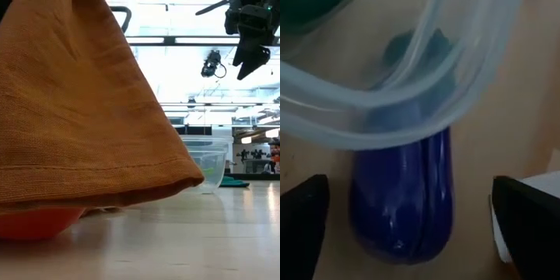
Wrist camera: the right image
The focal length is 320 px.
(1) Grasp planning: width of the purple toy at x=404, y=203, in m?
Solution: The breadth of the purple toy at x=404, y=203 is about 0.033m.
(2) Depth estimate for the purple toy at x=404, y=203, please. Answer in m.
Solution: The picture puts the purple toy at x=404, y=203 at a depth of 0.093m.
